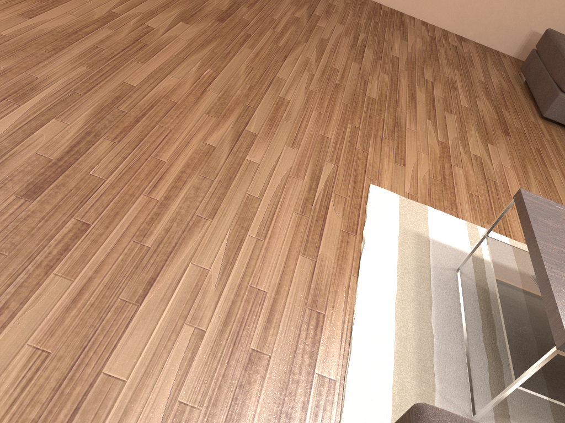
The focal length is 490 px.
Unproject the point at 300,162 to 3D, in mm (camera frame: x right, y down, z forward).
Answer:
(107, -282, 2830)

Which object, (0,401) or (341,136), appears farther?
(341,136)

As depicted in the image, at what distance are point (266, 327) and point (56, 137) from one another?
137 cm

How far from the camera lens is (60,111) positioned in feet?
8.21

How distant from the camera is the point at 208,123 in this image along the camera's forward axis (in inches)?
112

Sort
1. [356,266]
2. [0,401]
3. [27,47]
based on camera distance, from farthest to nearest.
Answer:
[27,47]
[356,266]
[0,401]

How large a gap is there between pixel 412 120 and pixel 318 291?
82.9 inches

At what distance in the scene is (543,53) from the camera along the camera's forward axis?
16.7ft

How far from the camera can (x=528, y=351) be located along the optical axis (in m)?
1.84

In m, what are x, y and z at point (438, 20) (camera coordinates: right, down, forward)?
(1.90, -2.34, 5.98)

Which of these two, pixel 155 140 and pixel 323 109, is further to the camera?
pixel 323 109

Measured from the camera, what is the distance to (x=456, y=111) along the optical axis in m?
4.15

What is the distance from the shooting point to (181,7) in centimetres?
400

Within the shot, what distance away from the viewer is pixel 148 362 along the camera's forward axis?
164cm

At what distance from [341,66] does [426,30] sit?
7.27 ft

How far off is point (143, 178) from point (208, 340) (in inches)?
35.9

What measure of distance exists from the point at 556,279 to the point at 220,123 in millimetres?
1919

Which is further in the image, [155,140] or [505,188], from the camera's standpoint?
[505,188]

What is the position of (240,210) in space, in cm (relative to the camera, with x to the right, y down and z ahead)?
(-20, 0, 236)

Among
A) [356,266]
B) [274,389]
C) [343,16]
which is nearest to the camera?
[274,389]

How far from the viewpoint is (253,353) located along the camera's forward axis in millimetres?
1791

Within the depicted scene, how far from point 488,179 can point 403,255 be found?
131cm

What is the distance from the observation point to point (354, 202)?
106 inches
